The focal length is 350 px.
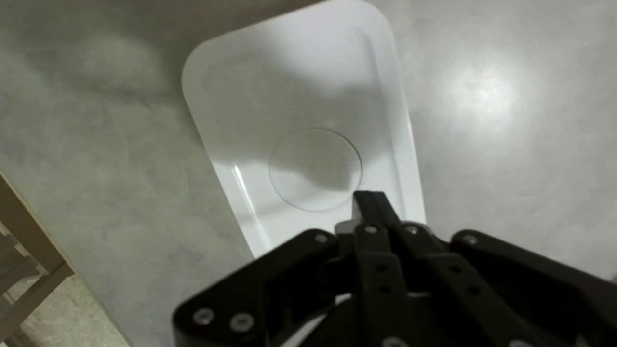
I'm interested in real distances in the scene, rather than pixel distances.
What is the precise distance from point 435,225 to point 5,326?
31.94 inches

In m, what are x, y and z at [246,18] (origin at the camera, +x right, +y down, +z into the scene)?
(-0.056, -0.137, 0.310)

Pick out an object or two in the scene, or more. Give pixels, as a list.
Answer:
- lid (294,106)

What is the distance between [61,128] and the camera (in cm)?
37.5

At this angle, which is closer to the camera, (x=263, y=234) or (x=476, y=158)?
(x=263, y=234)

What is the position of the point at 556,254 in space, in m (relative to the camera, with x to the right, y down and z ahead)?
(0.277, 0.089, 0.398)

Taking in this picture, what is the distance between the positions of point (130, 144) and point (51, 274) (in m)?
0.58

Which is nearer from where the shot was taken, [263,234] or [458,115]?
[263,234]

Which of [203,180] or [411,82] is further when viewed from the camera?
[203,180]

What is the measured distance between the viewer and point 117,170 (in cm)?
39.3

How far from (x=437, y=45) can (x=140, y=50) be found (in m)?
0.27

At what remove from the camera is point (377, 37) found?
0.502ft

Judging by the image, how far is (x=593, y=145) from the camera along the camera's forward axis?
0.34m

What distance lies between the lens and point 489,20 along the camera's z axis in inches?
11.63

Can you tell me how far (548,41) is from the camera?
0.30m

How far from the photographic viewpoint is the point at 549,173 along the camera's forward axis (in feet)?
1.16

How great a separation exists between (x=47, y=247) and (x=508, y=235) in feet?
2.84

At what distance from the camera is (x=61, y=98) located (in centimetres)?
35.9
